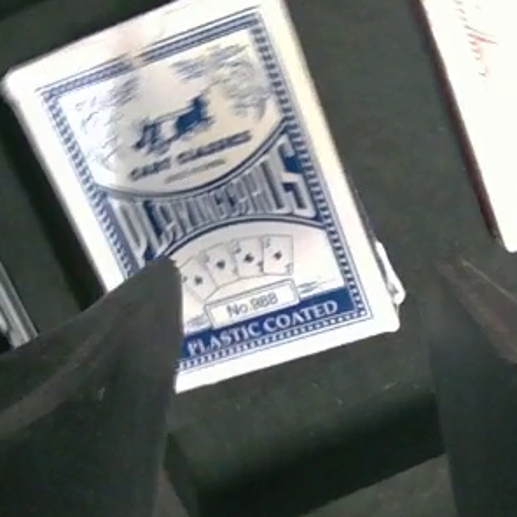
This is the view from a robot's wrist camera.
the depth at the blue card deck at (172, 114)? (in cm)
Around 17.4 centimetres.
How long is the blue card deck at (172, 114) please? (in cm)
Maybe 9.1 centimetres.
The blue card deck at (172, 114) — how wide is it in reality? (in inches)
Around 2.5 inches across.
